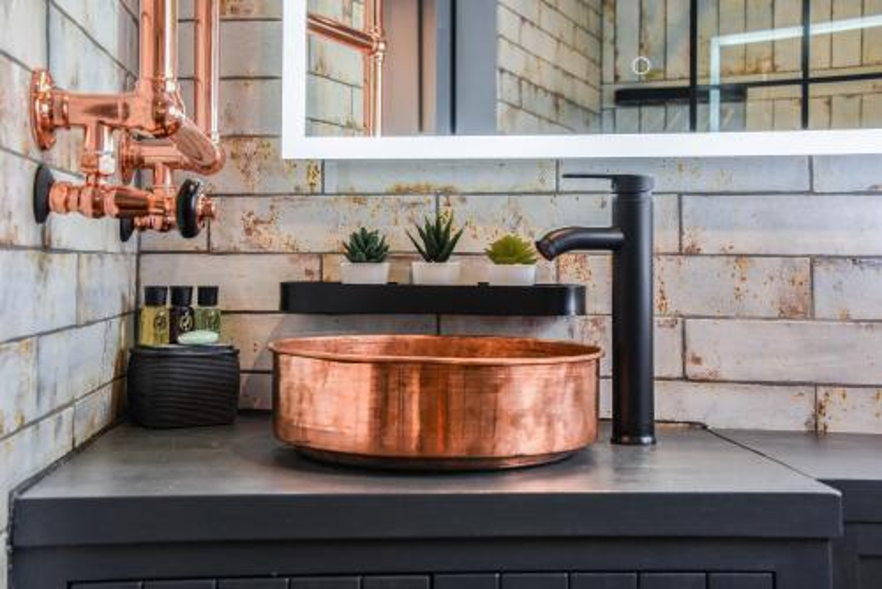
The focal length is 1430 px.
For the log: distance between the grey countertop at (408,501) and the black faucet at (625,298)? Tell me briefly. approx 0.43 meters
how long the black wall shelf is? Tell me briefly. Approximately 0.38 meters.
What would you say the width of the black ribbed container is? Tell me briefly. Something like 0.13 meters.
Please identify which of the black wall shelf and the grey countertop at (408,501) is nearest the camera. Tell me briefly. the grey countertop
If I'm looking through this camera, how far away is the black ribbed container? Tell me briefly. I'd say 1.73 meters.
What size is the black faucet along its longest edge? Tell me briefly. I'd say 0.32 meters.
